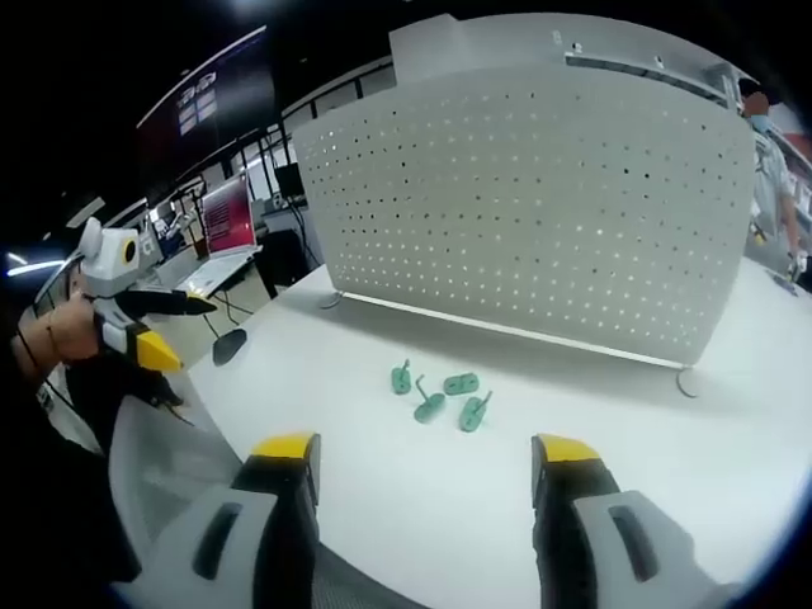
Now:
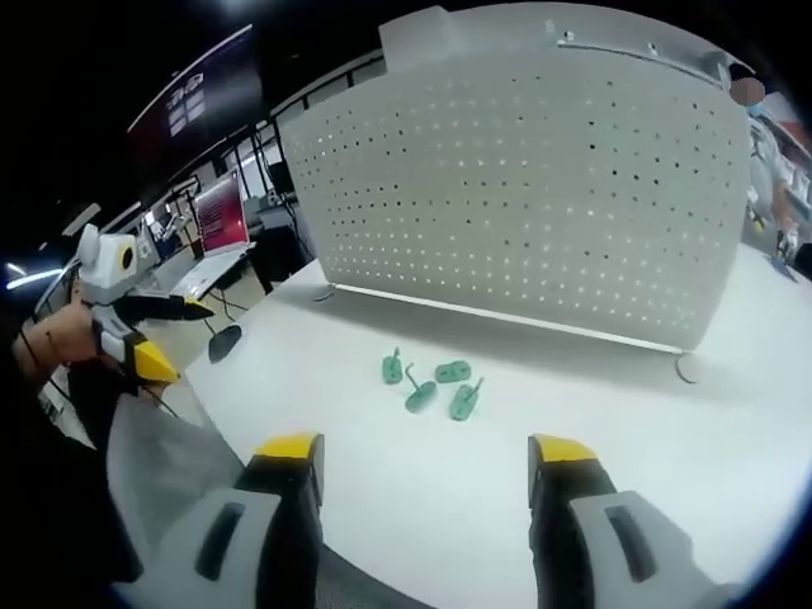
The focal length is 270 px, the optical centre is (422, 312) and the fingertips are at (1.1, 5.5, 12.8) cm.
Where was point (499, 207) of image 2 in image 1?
[510, 223]
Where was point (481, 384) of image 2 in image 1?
[489, 397]
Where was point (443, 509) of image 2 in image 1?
[449, 516]
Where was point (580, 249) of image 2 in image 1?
[588, 266]
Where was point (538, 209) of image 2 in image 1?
[549, 226]
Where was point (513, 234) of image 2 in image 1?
[523, 249]
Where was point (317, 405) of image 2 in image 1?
[325, 411]
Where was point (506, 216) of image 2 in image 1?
[518, 232]
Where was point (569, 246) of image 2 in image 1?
[577, 263]
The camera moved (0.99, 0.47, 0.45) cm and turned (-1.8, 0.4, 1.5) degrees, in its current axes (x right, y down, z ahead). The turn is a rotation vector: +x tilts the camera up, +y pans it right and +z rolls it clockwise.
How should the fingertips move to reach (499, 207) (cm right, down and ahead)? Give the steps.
Match in image 1: (510, 223)
Lens distortion: small
Corrected for the turn = (510, 223) rotated by (1.8, -0.4, -1.5) degrees = (506, 211)
Disparity in x = 506 - 499 = 7 px, too small to triangulate
Depth by eye ≈ 30.0 cm
Right of the camera ≈ 9.3 cm
Down from the camera ≈ -12.7 cm
Offset = (right, down, depth) - fingertips = (9.3, -12.7, 30.0) - (1.1, 5.5, 12.8) = (8.2, -18.2, 17.2) cm
Is that point where the fingertips would close? no
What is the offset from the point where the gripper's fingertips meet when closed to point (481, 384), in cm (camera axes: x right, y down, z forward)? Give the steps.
Match in image 1: (489, 397)
Lens distortion: small
Corrected for the turn = (489, 397) rotated by (1.8, -0.4, -1.5) degrees = (488, 386)
Disparity in x = 488 - 481 = 7 px, too small to triangulate
Depth by eye ≈ 31.4 cm
Right of the camera ≈ 7.1 cm
Down from the camera ≈ 8.9 cm
Offset = (right, down, depth) - fingertips = (7.1, 8.9, 31.4) - (1.1, 5.5, 12.8) = (6.0, 3.4, 18.6) cm
Is that point where the fingertips would close? no
